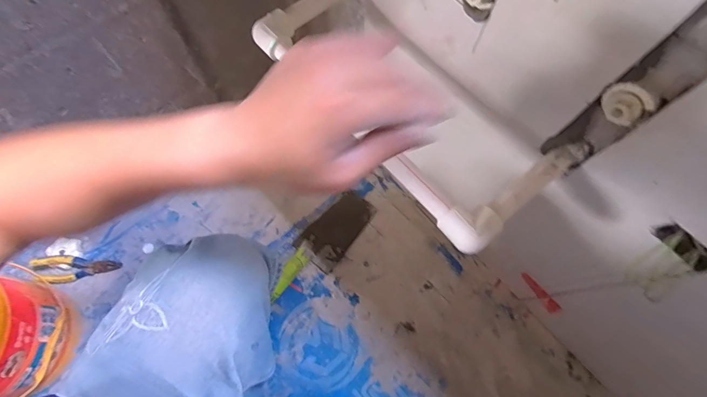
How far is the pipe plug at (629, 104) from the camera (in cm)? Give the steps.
Opposite edges: (600, 103), (659, 103)
Real size parallel to the image plane ≈ 5.1 cm
Size in pixels = 659 − 600 = 59 px
Focal length ≈ 360 px
Distance = focal length × real size / size in pixels = 360 × 5.1 / 59 = 31.1 cm
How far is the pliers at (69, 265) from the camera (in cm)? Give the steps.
Opposite edges: (35, 272), (122, 263)
Real size parallel to the image plane ≈ 17.1 cm
Size in pixels = √((122 − 35)² + (272 − 263)²) = 87 px
Distance = focal length × real size / size in pixels = 360 × 17.1 / 87 = 70.8 cm
